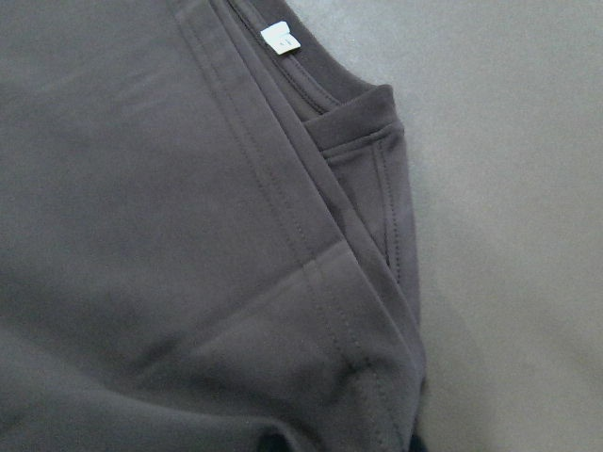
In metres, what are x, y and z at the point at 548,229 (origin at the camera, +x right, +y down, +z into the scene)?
(0.095, 0.002, 0.168)

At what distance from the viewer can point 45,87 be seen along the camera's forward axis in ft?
0.746

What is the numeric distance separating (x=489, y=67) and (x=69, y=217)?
20.2cm

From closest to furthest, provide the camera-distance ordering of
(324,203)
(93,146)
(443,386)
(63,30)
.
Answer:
1. (443,386)
2. (324,203)
3. (93,146)
4. (63,30)

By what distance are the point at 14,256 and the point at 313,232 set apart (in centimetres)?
13.7

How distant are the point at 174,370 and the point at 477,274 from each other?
123mm

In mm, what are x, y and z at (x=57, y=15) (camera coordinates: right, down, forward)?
(-137, -117, 243)

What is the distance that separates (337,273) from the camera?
0.566 ft

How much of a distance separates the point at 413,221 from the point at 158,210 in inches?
4.36

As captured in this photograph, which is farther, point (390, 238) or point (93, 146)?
point (93, 146)

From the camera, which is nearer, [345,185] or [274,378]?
[274,378]

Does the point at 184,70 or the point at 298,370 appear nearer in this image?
the point at 298,370

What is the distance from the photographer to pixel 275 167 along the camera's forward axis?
193 mm

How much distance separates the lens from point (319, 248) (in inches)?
7.03

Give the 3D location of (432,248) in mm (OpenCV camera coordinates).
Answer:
(52, 9, 172)

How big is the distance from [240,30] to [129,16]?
65mm

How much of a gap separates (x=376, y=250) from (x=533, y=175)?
0.233ft

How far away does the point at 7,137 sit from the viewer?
8.68 inches

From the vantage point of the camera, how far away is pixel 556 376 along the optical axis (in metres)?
0.152

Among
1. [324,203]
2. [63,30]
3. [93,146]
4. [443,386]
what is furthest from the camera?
[63,30]

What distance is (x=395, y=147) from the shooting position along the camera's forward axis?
0.187m

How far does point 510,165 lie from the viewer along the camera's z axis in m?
0.179

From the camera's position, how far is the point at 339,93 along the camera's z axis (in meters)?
0.199
